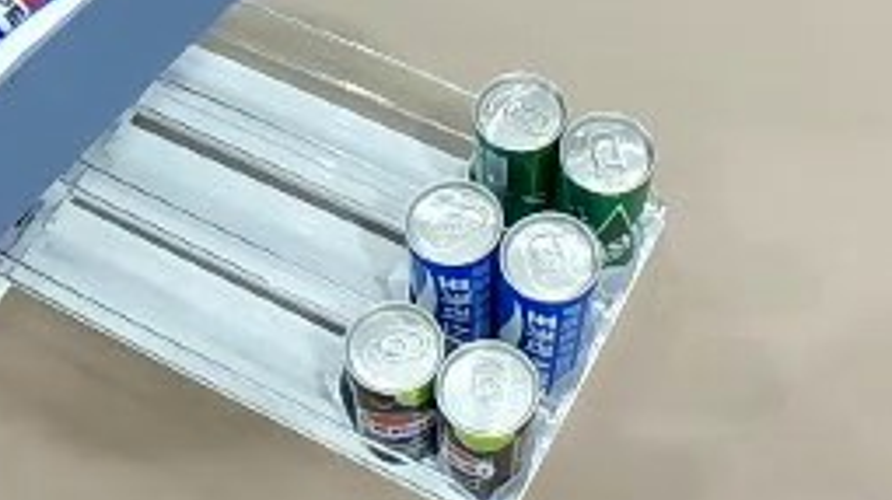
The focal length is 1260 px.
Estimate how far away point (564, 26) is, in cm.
87.0
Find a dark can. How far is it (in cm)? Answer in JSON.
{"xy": [487, 382], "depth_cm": 62.3}
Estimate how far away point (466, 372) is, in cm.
62.6
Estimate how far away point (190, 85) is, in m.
0.87
